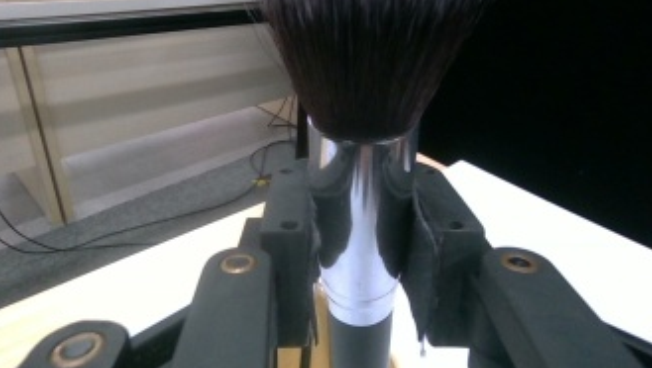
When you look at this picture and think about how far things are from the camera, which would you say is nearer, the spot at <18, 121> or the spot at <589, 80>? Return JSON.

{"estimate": "spot at <589, 80>"}

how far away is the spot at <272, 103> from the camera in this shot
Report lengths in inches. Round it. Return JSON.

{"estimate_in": 81}

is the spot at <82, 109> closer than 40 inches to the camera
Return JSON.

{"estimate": false}

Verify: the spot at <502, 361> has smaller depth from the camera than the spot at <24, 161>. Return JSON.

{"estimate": true}

